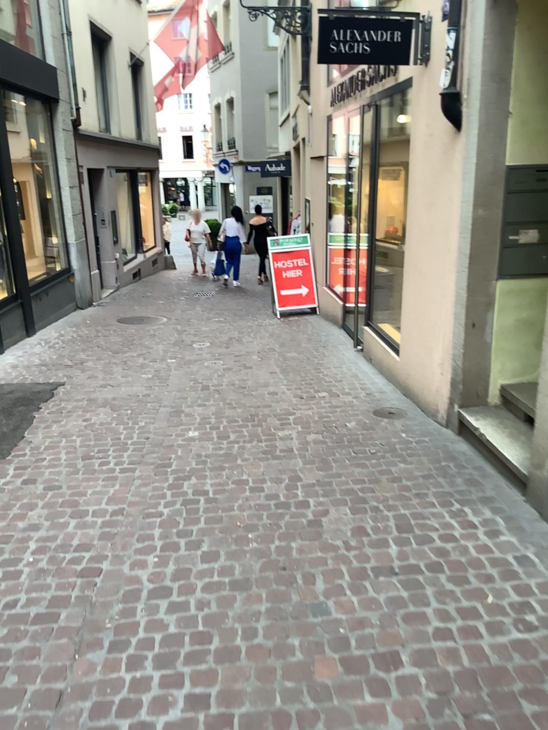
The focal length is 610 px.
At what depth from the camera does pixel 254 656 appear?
213 centimetres

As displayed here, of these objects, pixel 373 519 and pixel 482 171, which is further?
pixel 482 171

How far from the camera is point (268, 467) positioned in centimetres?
371

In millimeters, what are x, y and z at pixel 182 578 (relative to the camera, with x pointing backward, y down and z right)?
(-2588, 950, -386)

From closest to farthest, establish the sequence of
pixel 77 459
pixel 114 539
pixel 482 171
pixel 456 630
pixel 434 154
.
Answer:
pixel 456 630 < pixel 114 539 < pixel 482 171 < pixel 77 459 < pixel 434 154

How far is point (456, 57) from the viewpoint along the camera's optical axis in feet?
11.8

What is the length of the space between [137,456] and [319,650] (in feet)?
6.91

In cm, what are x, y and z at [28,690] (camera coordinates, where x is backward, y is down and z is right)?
(-202, 111, -81)

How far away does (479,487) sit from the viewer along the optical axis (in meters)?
3.32

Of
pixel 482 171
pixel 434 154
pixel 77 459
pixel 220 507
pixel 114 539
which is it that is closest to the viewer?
pixel 114 539

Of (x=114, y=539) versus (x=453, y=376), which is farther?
(x=453, y=376)

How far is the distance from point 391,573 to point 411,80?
3.38m

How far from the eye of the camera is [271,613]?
7.70 feet

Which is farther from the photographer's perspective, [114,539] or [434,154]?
[434,154]

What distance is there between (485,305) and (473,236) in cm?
44

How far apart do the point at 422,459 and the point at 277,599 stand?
1.61 m

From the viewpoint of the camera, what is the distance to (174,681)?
2037mm

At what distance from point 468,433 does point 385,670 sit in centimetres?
223

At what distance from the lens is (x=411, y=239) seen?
15.1ft

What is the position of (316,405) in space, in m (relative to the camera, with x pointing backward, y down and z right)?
(-4.82, 0.38, 0.35)

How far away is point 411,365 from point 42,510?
2914 mm

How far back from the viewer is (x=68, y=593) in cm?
252

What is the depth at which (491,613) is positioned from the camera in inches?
90.6
